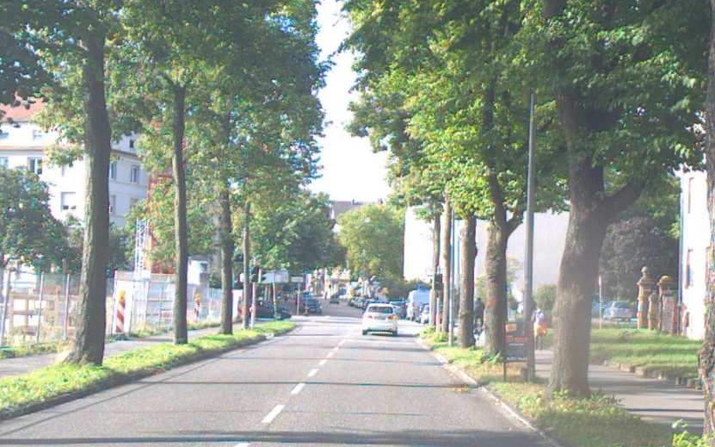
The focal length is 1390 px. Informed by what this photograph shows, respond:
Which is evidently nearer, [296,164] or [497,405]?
[497,405]

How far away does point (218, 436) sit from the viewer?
1660 centimetres

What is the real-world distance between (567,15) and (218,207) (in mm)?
31928

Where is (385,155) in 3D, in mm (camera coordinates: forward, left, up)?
(58245, -1212, 2685)

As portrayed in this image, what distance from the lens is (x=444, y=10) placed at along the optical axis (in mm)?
29861

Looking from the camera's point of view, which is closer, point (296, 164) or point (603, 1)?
point (603, 1)

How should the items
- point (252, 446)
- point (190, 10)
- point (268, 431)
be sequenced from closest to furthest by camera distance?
1. point (252, 446)
2. point (268, 431)
3. point (190, 10)

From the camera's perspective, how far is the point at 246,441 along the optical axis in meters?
15.9

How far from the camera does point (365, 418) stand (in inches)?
780

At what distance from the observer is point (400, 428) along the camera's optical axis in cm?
1803

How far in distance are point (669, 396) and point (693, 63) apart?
7.45 meters

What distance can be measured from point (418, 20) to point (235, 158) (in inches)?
847

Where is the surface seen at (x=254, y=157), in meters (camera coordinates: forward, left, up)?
(52.37, 3.84, 2.35)

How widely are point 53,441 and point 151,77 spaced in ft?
74.5

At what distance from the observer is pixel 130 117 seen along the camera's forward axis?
37682 mm

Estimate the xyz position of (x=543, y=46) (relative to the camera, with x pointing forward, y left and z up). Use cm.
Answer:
(2007, -269, 243)

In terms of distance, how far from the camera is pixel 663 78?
64.6ft

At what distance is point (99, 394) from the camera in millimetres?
24575

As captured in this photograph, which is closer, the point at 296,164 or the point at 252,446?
the point at 252,446

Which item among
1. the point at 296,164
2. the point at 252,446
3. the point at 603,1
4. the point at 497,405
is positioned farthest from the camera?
the point at 296,164

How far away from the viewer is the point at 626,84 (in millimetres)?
20177

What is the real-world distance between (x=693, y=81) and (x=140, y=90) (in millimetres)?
22210

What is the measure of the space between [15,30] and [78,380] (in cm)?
1035
